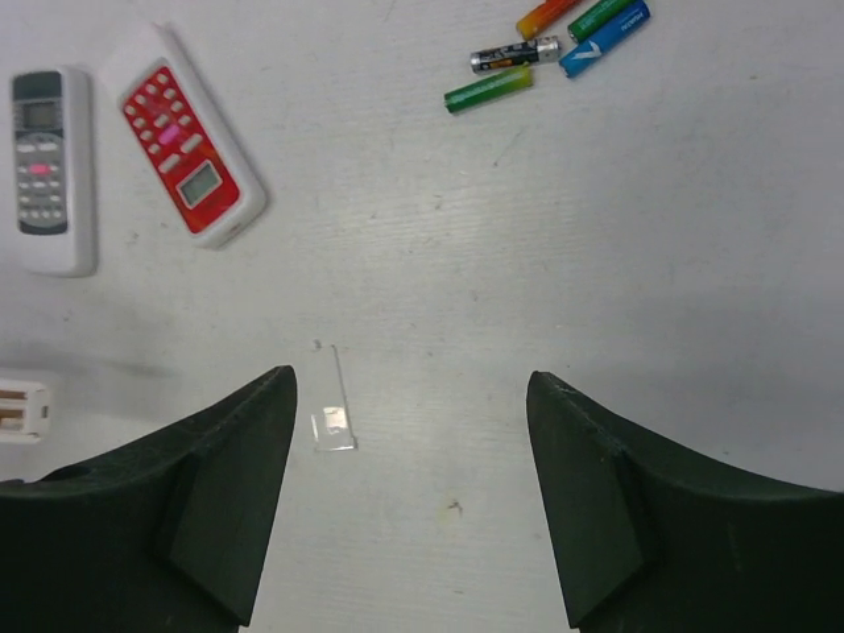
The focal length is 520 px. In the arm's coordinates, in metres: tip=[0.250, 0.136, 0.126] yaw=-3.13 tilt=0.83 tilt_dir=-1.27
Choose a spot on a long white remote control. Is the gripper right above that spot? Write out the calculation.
Long white remote control: pixel (50, 99)
Spot straight below the gripper: (485, 332)
Error right in the image: about -0.274 m
Error up in the image: about 0.138 m
Image right, in the arm's axes = (cos(yaw), sin(yaw)) = (cos(-3.13), sin(-3.13)) = (-1.000, -0.012)
Image up, in the arm's axes = (-sin(yaw), cos(yaw)) = (0.012, -1.000)
Move = error right * image right + error up * image up = -0.274 * (-1.000, -0.012) + 0.138 * (0.012, -1.000) = (0.276, -0.135) m
Target = tip + move = (0.250, 0.136) + (0.276, -0.135) = (0.526, 0.001) m
Length of the move = sqrt(0.276^2 + (-0.135)^2) = 0.307 m
Lined up (within 0.02 m)? 0.307 >= 0.02, so no
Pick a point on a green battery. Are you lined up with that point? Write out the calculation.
Green battery: pixel (508, 82)
Spot straight below the gripper: (485, 332)
Error right in the image: about 0.011 m
Error up in the image: about 0.123 m
Image right, in the arm's axes = (cos(yaw), sin(yaw)) = (cos(-3.13), sin(-3.13)) = (-1.000, -0.012)
Image up, in the arm's axes = (-sin(yaw), cos(yaw)) = (0.012, -1.000)
Move = error right * image right + error up * image up = 0.011 * (-1.000, -0.012) + 0.123 * (0.012, -1.000) = (-0.010, -0.123) m
Target = tip + move = (0.250, 0.136) + (-0.010, -0.123) = (0.240, 0.013) m
Length of the move = sqrt((-0.010)^2 + (-0.123)^2) = 0.123 m
Lined up (within 0.02 m)? 0.123 >= 0.02, so no
